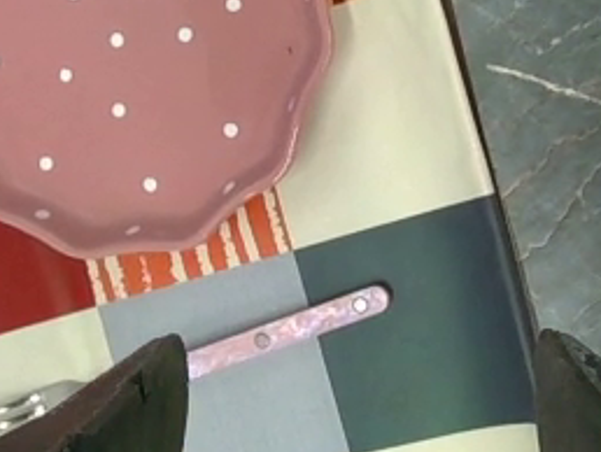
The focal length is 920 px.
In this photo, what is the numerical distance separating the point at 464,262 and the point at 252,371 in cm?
10.6

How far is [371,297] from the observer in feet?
1.239

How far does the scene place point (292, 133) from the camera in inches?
14.46

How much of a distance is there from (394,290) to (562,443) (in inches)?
9.95

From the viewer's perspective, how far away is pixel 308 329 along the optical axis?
1.267 ft

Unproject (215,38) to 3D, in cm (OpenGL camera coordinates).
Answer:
(-3.5, 7.8, -38.6)

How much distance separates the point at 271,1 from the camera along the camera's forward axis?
37.6cm

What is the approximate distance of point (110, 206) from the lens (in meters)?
0.407

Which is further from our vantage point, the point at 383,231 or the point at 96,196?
the point at 96,196

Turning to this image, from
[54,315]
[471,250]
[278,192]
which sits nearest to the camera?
[471,250]

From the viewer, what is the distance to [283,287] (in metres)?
0.395

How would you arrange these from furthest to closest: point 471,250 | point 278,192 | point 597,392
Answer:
point 278,192, point 471,250, point 597,392

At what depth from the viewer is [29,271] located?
0.429 meters

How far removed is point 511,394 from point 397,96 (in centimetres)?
13.0

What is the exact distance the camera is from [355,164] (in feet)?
1.246

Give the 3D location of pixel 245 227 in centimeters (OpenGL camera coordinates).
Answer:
(-2.3, -0.1, -39.8)

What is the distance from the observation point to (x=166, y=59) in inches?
15.50

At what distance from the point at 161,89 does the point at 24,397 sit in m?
0.160

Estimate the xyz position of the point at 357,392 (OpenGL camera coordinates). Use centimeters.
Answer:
(2.5, -7.1, -38.9)

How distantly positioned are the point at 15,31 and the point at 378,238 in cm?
18.6

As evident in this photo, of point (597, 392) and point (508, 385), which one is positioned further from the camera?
point (508, 385)

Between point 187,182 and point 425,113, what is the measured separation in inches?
4.16
